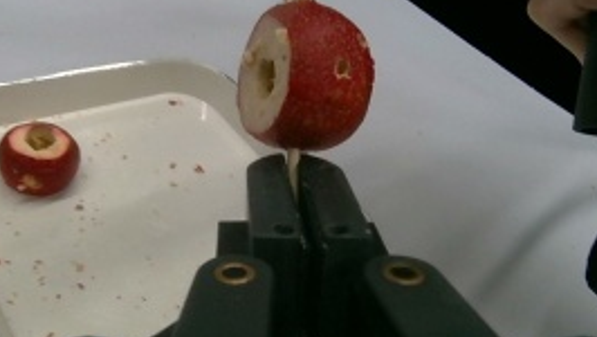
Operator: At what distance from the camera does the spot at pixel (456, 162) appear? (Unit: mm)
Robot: 325
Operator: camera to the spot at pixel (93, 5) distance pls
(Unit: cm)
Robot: 29.0
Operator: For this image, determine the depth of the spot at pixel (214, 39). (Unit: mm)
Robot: 318
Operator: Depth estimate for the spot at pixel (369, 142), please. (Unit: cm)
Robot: 30.2
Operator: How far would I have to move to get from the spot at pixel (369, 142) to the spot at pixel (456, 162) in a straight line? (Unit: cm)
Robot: 6.3
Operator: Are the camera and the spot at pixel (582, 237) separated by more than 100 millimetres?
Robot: Yes.
